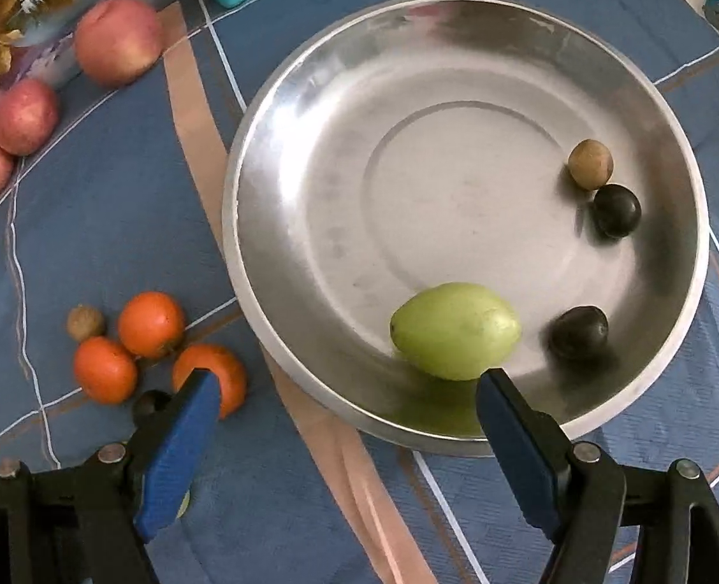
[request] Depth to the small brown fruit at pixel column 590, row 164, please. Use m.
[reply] About 0.155 m.
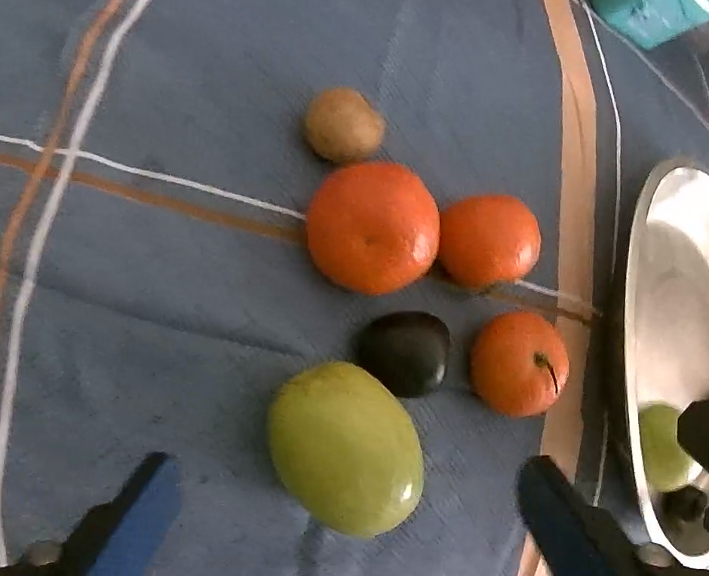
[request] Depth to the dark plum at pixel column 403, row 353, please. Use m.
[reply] About 0.137 m.
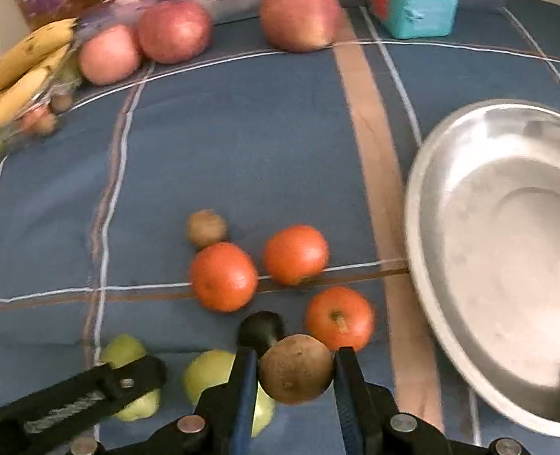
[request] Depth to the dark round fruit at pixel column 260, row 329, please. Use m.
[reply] About 0.184 m.
